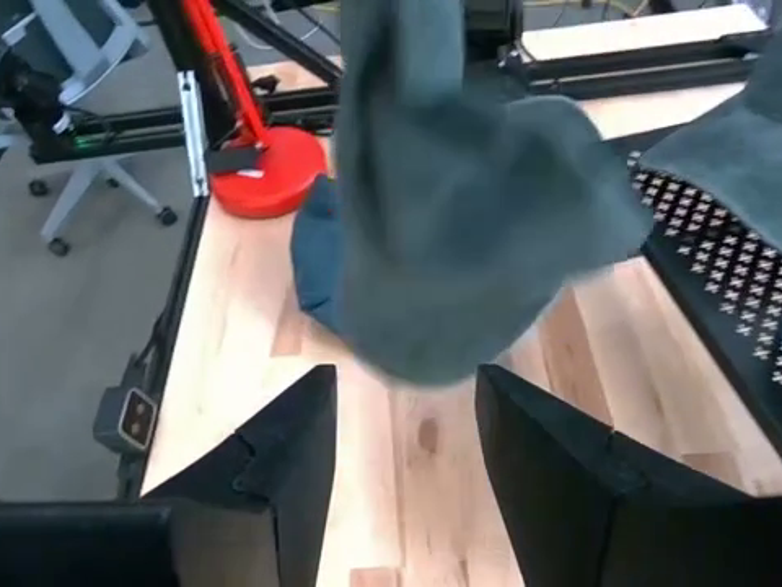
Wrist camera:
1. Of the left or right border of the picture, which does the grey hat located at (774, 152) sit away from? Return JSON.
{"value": "left"}
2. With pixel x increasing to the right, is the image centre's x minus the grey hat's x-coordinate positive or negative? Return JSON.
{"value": "negative"}
